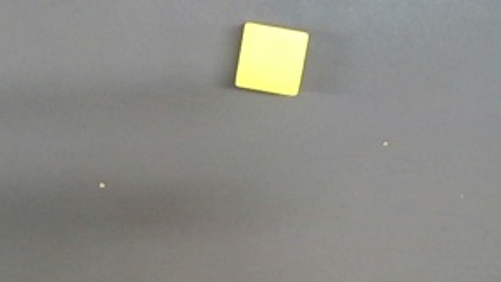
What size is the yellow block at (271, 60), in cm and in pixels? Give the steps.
True size ≈ 5.0 cm
Opposite edges: (266, 92), (277, 27)
Size in pixels = √((277 − 266)² + (92 − 27)²) = 66 px
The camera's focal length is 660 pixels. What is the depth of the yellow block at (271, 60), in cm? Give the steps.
Depth = focal length × true size ÷ size in pixels = 660 × 5.0 ÷ 66 = 50.0 cm
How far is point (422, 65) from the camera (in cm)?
54.4
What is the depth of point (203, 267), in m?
0.580
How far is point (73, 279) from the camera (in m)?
0.584
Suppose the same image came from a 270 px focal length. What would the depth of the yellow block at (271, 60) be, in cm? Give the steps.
Depth = focal length × true size ÷ size in pixels = 270 × 5.0 ÷ 66 = 20.5 cm
